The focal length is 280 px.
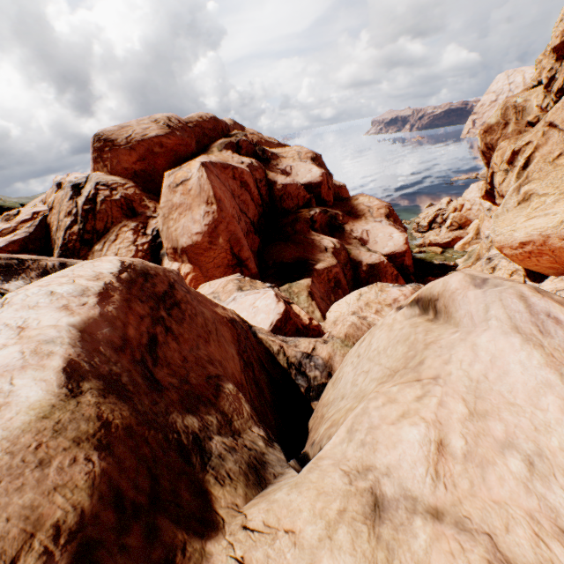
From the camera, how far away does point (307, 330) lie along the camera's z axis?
16766 mm

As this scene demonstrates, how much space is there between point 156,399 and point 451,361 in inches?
61.7

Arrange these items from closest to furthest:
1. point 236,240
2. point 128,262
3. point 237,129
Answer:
point 128,262
point 236,240
point 237,129

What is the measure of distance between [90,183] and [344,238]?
3106cm

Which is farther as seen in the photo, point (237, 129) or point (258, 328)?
point (237, 129)

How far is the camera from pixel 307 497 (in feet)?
3.65

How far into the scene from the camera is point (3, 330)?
1419mm

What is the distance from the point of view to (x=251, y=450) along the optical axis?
64.9 inches

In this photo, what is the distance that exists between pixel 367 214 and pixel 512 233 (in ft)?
66.9

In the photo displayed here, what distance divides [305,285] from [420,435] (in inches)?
889

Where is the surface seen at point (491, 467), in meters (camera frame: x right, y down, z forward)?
(0.79, 0.70, 1.07)

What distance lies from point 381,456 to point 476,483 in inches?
13.2

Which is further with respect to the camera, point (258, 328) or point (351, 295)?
point (351, 295)

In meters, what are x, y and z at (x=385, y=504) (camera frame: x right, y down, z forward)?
(0.38, 0.82, 1.04)

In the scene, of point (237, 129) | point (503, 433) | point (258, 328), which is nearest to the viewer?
point (503, 433)

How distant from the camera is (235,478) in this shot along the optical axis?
135cm

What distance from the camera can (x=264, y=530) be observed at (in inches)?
39.9

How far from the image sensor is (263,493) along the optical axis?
130cm

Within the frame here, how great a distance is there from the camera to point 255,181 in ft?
118

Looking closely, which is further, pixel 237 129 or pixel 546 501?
pixel 237 129

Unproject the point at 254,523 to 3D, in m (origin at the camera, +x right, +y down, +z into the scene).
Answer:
(-0.10, 0.88, 1.03)

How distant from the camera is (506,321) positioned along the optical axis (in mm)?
1442

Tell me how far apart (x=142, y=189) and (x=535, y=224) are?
1567 inches
